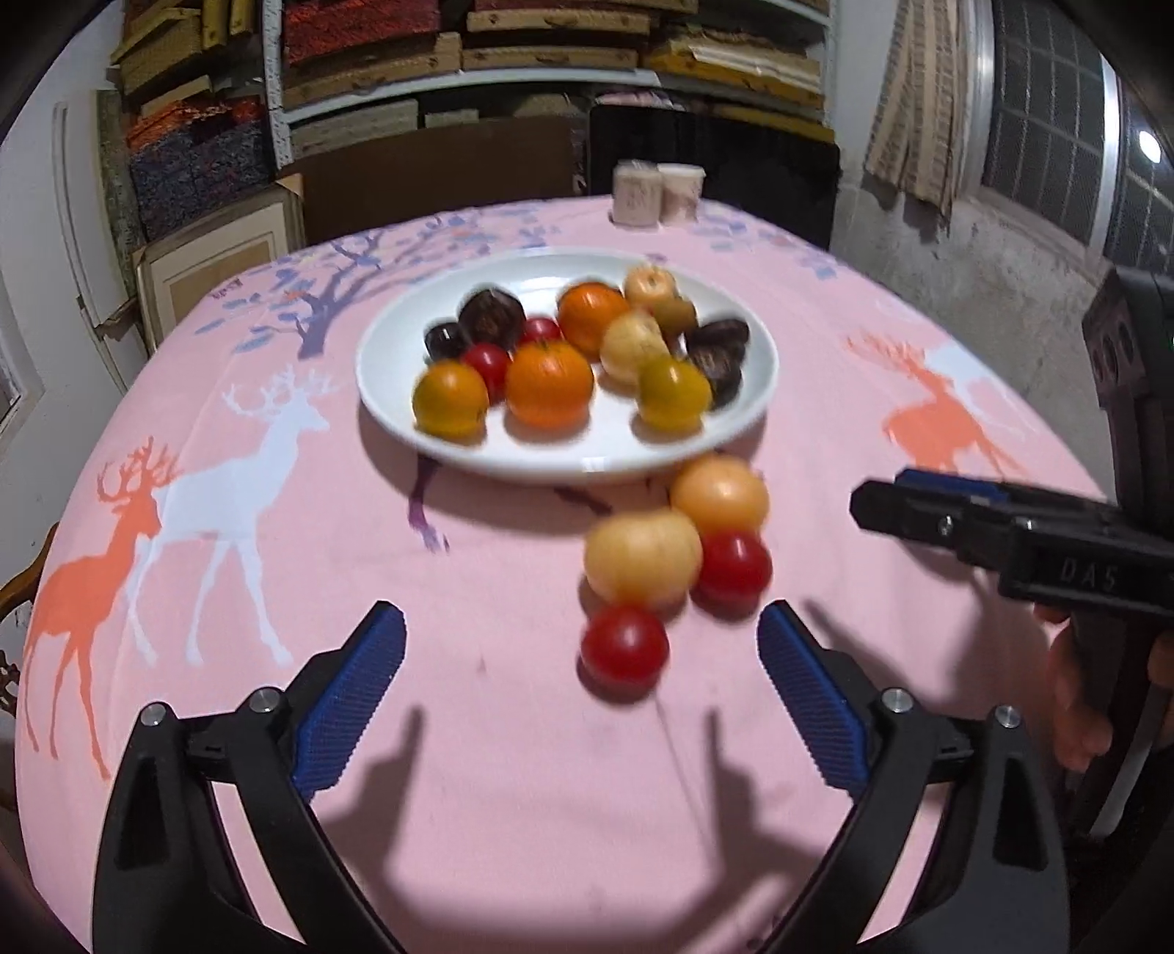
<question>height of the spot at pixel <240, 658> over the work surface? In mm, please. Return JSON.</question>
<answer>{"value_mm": 0}</answer>
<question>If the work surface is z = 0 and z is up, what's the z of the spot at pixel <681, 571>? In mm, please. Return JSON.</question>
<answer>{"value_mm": 27}</answer>
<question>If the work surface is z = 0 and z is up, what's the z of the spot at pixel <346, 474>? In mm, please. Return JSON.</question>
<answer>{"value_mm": 0}</answer>
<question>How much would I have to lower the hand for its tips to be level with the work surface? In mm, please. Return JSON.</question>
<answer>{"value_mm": 39}</answer>
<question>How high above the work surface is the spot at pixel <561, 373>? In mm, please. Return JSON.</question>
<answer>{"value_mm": 37}</answer>
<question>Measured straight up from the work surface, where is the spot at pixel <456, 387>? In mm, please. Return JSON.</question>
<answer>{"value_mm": 39}</answer>
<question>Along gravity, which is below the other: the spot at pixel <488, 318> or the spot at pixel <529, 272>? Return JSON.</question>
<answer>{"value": "spot at pixel <529, 272>"}</answer>
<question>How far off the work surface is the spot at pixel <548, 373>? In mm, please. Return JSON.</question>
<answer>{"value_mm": 38}</answer>
